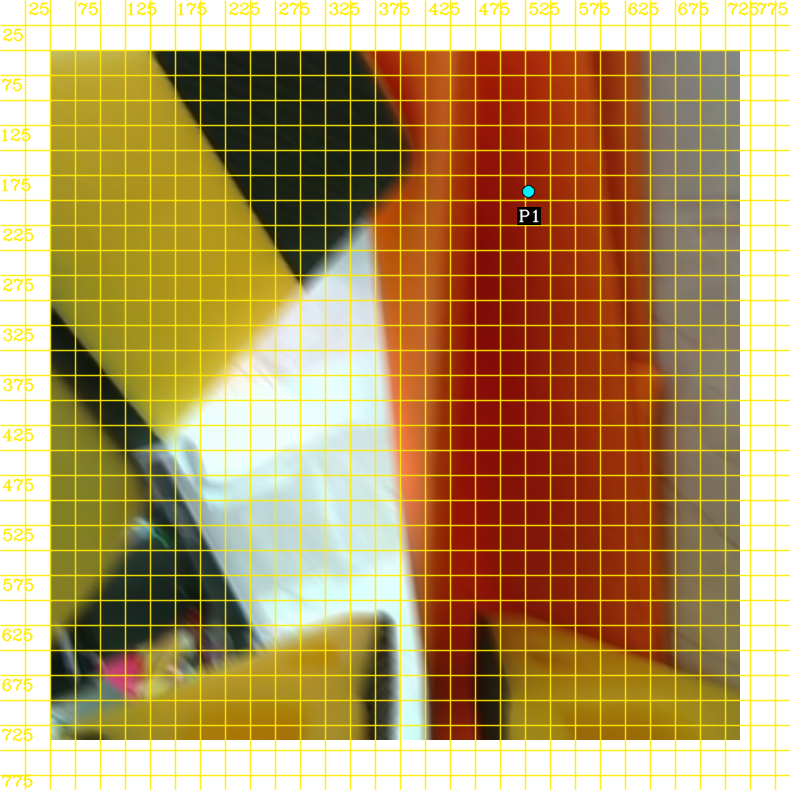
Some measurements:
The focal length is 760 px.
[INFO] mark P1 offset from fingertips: Right 0.9 cm / up 5.5 cm / forward 0.6 cm
